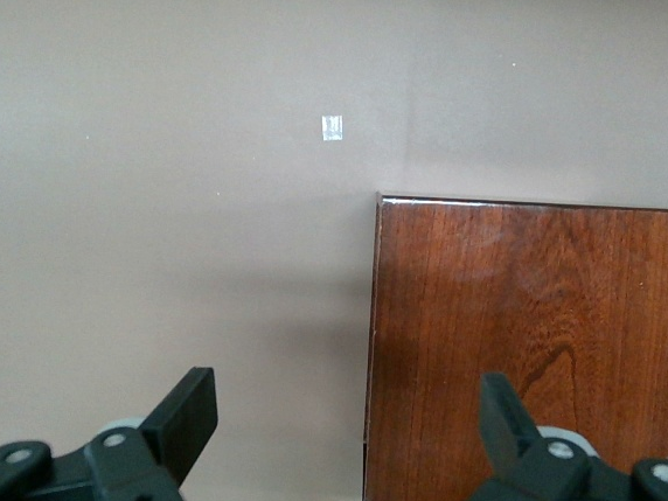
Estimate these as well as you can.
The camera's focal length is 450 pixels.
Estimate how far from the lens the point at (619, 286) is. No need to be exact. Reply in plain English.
The point at (619, 286) has a depth from the camera of 14 inches.
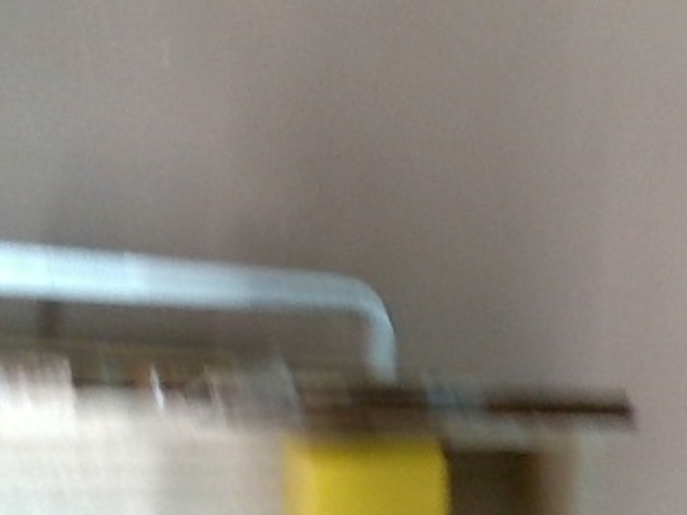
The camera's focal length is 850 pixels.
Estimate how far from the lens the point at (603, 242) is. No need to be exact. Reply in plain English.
The point at (603, 242) has a depth from the camera of 20 inches.
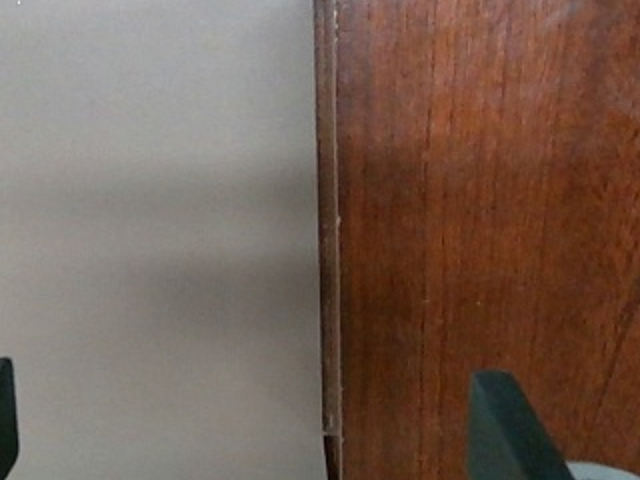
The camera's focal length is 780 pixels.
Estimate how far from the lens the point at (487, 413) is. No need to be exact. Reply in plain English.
The point at (487, 413) has a depth from the camera of 5 inches.
